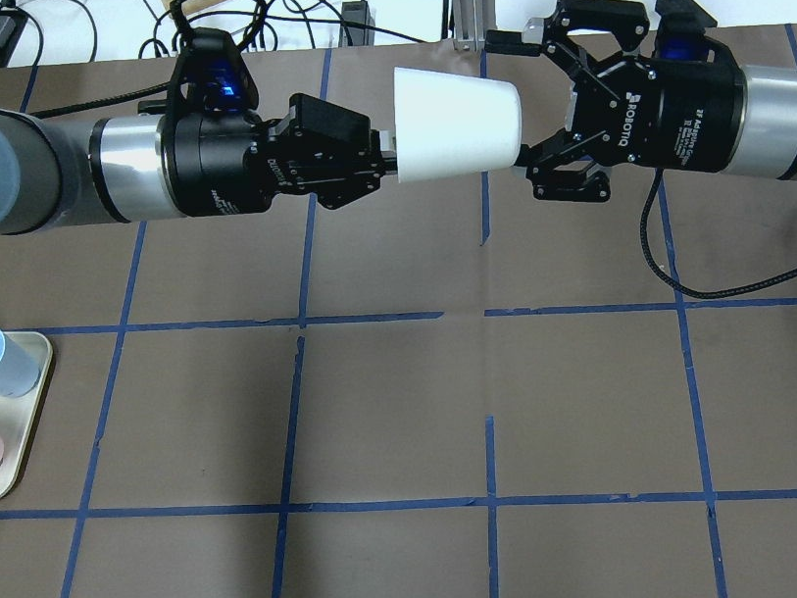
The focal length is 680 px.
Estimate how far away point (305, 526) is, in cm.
78.4
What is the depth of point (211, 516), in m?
0.795
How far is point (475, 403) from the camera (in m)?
0.833
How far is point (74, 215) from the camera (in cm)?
48.2
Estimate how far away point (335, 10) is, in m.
1.218
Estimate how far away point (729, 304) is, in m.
0.870
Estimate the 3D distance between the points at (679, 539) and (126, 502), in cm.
63.8
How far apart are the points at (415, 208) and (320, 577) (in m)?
0.493
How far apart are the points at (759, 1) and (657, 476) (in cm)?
88.1
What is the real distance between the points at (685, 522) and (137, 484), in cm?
64.0
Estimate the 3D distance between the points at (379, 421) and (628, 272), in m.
0.375
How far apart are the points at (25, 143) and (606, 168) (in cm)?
38.5
